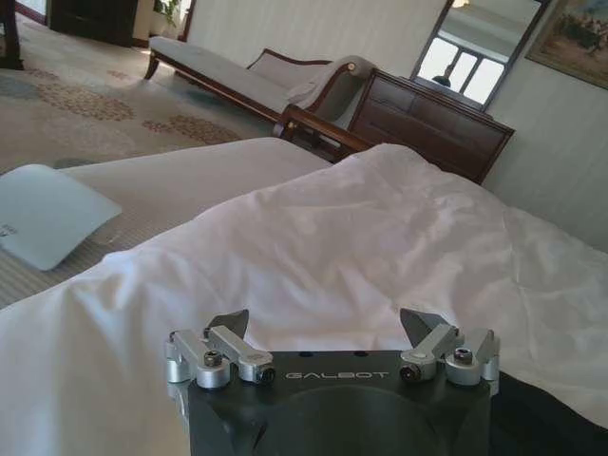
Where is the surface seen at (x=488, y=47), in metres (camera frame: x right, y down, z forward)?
(1.398, -1.410, 2.837)

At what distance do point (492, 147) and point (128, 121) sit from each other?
2.446 m

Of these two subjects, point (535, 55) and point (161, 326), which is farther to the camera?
point (535, 55)

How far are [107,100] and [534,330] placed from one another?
2.705 metres

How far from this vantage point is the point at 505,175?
3.072 meters

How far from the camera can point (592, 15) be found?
2.592m

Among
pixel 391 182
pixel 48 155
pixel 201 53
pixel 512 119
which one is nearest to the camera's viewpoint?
pixel 391 182

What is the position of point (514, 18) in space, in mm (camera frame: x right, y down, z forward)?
(1531, -1563, 2726)

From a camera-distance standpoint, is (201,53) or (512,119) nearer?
(512,119)

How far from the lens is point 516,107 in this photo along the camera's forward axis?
2909 millimetres

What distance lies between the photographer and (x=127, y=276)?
1.021 ft

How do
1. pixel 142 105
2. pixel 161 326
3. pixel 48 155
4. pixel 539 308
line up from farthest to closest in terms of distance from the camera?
pixel 142 105
pixel 48 155
pixel 539 308
pixel 161 326

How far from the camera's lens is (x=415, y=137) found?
282.0 cm

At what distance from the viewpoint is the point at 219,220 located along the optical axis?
0.428 metres

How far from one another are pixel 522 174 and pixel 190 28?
332.8cm

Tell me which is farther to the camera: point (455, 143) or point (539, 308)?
point (455, 143)

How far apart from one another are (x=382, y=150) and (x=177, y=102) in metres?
2.267

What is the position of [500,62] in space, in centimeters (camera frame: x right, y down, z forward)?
(148.6, -129.5, 283.9)

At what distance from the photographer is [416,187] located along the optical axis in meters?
1.123

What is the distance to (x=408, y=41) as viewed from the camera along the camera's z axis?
9.971ft

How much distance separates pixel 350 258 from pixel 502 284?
12.51 inches

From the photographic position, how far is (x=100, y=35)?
146.32 inches

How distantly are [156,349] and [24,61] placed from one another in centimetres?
302.3
